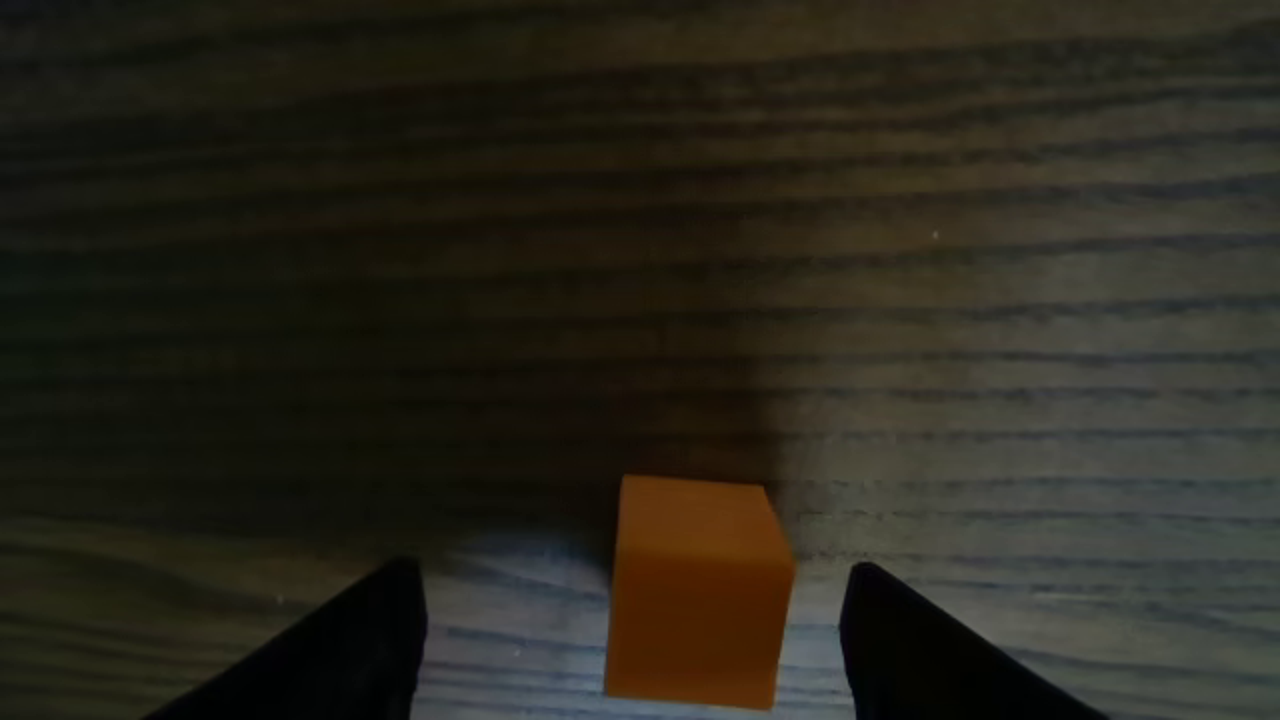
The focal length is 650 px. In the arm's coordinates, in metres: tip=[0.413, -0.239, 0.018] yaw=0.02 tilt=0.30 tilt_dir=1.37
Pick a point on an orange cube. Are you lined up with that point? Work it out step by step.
Orange cube: at (695, 593)
Spot straight below the gripper: (627, 601)
Gap right in the picture ≈ 0.010 m
Gap up in the picture ≈ 0.003 m
Picture right, in the arm's axes = (cos(yaw), sin(yaw)) = (cos(0.02), sin(0.02)) = (1.000, 0.020)
Picture up, in the arm's axes = (-sin(yaw), cos(yaw)) = (-0.020, 1.000)
Move = gap right × picture right + gap up × picture up = 0.010 × (1.000, 0.020) + 0.003 × (-0.020, 1.000) = (0.010, 0.003) m
Goal = tip + move = (0.413, -0.239) + (0.010, 0.003) = (0.423, -0.236) m
Length of the move = √(0.010² + 0.003²) = 0.010 m
Lined up (within 0.02 m)? 0.010 < 0.02, so yes
